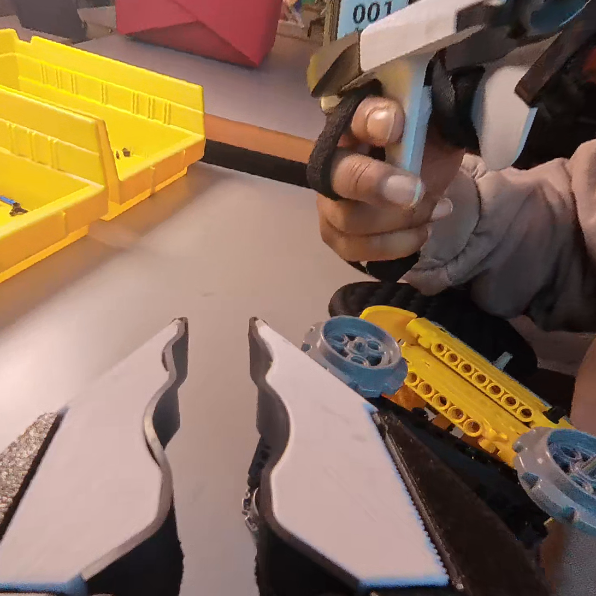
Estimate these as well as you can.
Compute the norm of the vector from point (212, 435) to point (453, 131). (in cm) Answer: 21.3
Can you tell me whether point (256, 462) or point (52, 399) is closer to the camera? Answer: point (256, 462)
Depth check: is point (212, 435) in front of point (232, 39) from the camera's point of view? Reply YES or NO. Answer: YES
